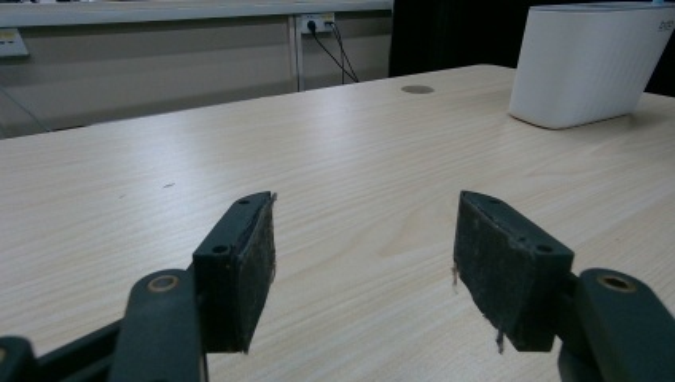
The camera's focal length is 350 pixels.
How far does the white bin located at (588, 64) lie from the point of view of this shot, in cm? 32.2 centimetres
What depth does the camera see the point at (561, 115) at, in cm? 34.8 centimetres
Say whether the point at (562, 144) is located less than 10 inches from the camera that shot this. No
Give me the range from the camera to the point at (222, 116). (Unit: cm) 40.8 centimetres
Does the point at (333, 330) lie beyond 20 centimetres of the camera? No
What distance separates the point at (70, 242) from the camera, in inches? 8.1 inches
